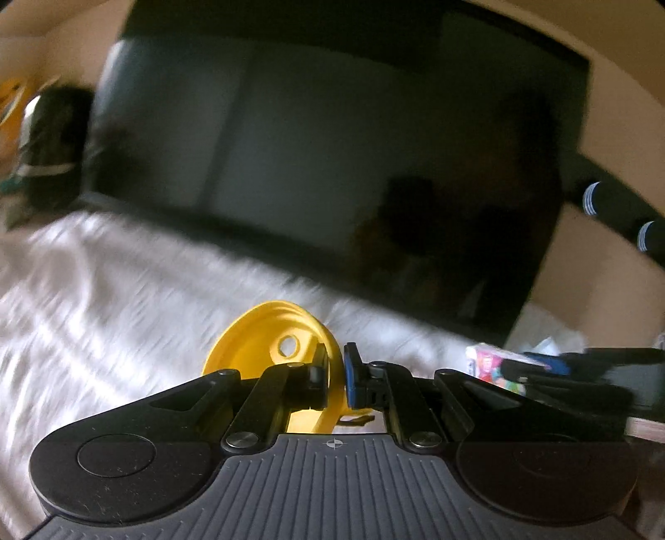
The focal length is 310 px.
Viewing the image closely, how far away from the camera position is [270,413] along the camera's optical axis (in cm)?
7.2

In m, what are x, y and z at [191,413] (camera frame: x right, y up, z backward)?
(-0.035, -0.033, -0.066)

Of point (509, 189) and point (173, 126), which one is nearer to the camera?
point (509, 189)

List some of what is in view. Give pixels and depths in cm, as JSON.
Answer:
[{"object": "large black TV screen", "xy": [333, 166], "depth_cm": 33.8}, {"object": "yellow plastic bowl-shaped holder", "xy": [266, 345], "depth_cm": 16.5}, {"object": "white cloth", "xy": [104, 291], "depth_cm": 30.0}]

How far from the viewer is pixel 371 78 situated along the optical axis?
0.298 metres

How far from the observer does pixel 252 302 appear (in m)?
0.377

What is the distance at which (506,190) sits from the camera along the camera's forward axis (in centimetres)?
30.3

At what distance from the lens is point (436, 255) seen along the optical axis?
0.344 metres

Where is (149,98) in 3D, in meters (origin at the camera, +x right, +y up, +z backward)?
(-0.275, 0.266, -0.350)

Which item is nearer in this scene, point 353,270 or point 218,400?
point 218,400

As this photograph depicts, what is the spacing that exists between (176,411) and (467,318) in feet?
1.147

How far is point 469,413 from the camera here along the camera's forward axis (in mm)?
67

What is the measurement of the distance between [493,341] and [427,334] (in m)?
0.099

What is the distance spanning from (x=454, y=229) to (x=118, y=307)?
389 millimetres

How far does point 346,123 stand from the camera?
319mm

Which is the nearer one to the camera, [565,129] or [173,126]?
[565,129]

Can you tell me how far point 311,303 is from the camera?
408 mm

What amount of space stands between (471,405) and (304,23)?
1.339 feet
